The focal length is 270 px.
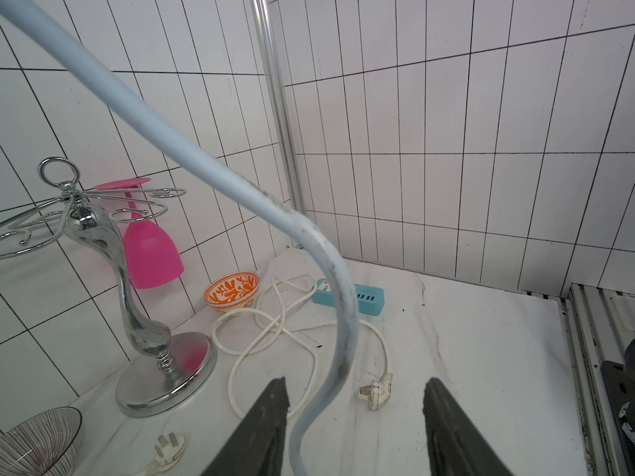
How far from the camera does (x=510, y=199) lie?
1.617 ft

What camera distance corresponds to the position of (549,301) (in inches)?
18.25

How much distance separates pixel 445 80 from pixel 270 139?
0.436 metres

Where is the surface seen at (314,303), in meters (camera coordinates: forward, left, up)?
(0.574, 0.002, -0.130)

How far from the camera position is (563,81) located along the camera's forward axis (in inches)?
15.11

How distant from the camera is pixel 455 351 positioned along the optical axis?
415 millimetres

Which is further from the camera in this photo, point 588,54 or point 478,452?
point 588,54

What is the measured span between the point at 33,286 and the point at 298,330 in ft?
1.298

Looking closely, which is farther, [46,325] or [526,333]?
[46,325]

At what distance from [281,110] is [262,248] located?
1.142 ft

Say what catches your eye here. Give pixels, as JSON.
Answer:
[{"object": "cord", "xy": [338, 288]}]

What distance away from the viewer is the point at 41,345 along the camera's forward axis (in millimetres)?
459

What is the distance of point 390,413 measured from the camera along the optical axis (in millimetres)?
352

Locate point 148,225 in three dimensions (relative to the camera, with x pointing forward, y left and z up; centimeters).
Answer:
(49.1, 28.2, 2.0)

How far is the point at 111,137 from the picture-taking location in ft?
1.575

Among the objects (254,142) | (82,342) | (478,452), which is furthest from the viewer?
(254,142)

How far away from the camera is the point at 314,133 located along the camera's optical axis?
692mm

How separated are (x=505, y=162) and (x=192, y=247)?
2.160ft
